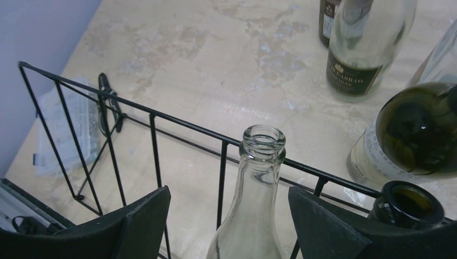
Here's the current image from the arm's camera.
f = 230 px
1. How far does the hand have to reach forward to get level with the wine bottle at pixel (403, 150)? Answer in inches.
around 1.3 in
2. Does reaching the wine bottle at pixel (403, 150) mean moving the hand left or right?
right
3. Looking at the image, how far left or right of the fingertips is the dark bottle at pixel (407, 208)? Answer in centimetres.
right: 10.0 cm
